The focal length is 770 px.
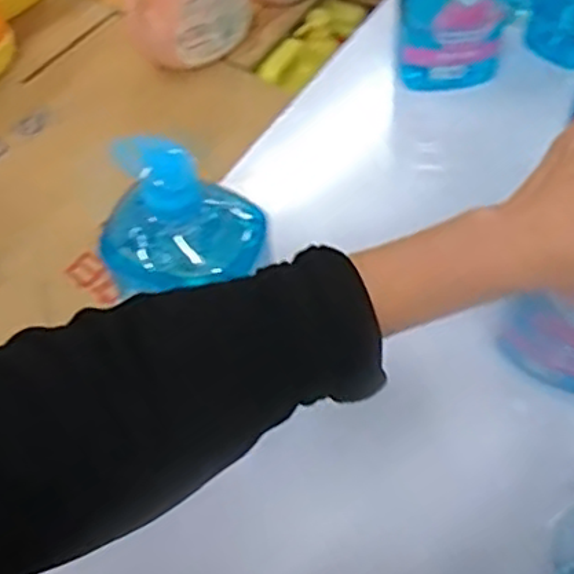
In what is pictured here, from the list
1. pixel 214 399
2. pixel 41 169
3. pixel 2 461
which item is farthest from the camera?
pixel 41 169

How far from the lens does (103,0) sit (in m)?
0.961

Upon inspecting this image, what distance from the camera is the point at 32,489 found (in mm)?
368

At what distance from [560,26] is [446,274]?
0.581 metres

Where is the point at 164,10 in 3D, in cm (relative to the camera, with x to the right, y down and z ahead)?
(-13.2, -29.9, 82.8)

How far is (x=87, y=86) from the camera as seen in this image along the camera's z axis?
86.3 centimetres

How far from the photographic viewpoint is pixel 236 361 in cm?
40.5

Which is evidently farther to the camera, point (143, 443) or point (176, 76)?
point (176, 76)

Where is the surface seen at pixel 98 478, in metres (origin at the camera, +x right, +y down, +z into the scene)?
(-0.093, 0.094, 0.381)

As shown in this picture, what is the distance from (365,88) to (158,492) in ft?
1.945

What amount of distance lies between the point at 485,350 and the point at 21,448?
0.410m

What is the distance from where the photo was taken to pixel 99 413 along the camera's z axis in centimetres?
37.7

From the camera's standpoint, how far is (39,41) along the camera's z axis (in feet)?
3.083

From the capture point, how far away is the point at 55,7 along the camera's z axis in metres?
0.980

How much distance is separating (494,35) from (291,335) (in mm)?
501

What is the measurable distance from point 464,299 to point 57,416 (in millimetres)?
213

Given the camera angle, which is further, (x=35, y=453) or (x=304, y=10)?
(x=304, y=10)

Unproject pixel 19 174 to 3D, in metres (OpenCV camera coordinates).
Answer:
(-0.282, -0.120, 0.816)

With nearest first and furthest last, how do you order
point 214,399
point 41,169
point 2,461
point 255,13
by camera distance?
point 2,461 → point 214,399 → point 41,169 → point 255,13

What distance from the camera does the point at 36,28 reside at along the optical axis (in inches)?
37.58

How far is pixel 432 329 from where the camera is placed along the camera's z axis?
66.1cm

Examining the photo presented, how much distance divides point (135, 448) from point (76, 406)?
38mm

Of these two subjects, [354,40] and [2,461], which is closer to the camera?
[2,461]
